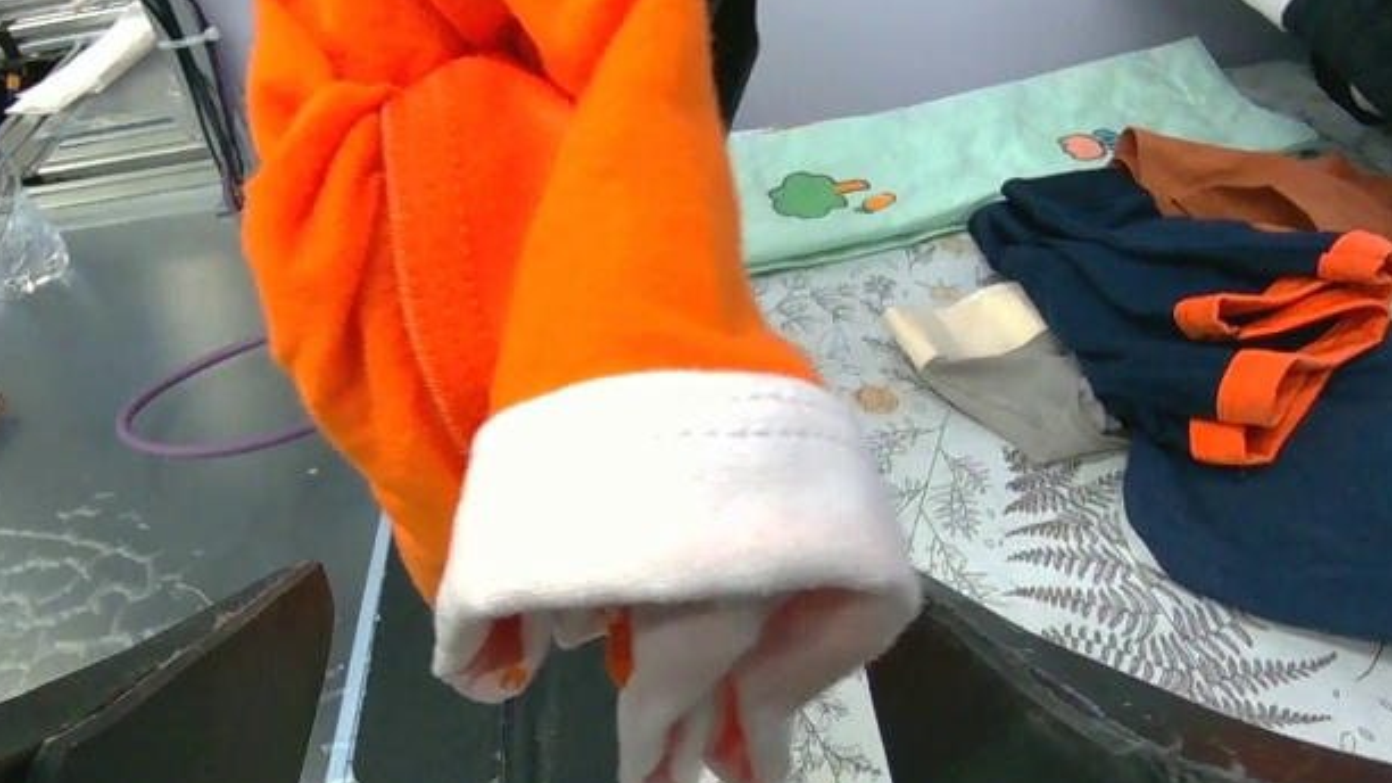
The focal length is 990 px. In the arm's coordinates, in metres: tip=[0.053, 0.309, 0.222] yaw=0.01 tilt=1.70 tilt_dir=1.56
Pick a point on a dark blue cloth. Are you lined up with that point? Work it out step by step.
Dark blue cloth: pixel (1299, 536)
Where the gripper would land if it went straight down: (591, 583)
Error right in the image ≈ 0.236 m
Error up in the image ≈ 0.153 m
Image right, in the arm's axes = (cos(yaw), sin(yaw)) = (cos(0.01), sin(0.01)) = (1.000, 0.010)
Image up, in the arm's axes = (-sin(yaw), cos(yaw)) = (-0.010, 1.000)
Move = error right × image right + error up × image up = 0.236 × (1.000, 0.010) + 0.153 × (-0.010, 1.000) = (0.234, 0.155) m
Goal = tip + move = (0.053, 0.309) + (0.234, 0.155) = (0.287, 0.464) m
Distance to move = √(0.234² + 0.155²) = 0.281 m
Lined up (within 0.02 m)? 0.281 ≥ 0.02, so no
